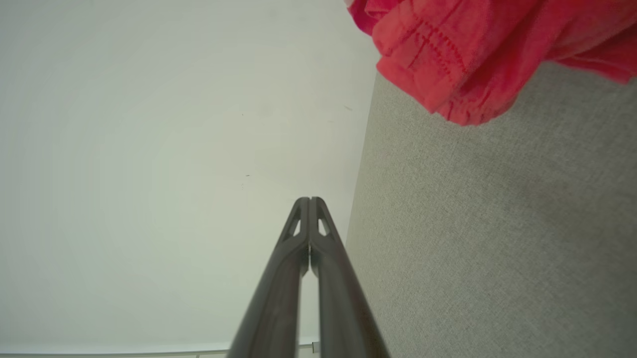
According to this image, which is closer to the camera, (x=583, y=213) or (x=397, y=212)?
(x=583, y=213)

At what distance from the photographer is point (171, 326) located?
2.908 ft

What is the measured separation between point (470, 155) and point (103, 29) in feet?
2.014

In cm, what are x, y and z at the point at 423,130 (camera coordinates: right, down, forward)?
(9.8, -4.4, 22.6)

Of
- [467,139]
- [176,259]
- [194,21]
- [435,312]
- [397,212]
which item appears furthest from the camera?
[176,259]

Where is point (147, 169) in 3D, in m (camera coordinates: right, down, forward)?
(-0.406, -0.020, 0.573)

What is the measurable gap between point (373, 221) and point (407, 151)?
0.130 metres

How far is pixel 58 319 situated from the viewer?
0.711m

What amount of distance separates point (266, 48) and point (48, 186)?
619 mm

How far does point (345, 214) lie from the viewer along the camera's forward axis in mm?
702

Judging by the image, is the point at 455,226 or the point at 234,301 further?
the point at 234,301

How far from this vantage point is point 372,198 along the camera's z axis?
1.171ft

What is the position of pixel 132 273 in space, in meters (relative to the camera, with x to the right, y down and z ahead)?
(-0.578, 0.297, 0.744)

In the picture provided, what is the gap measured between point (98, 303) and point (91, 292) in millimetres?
49

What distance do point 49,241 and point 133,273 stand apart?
0.766 ft

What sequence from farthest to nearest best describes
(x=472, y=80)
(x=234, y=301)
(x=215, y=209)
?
1. (x=234, y=301)
2. (x=215, y=209)
3. (x=472, y=80)

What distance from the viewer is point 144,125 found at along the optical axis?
52.0cm

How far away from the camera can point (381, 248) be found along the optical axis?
0.318 meters

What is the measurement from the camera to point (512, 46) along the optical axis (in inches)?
2.95

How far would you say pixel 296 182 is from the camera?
0.638 m

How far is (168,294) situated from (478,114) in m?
1.019

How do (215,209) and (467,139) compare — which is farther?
(215,209)

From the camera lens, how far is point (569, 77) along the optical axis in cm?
10.6
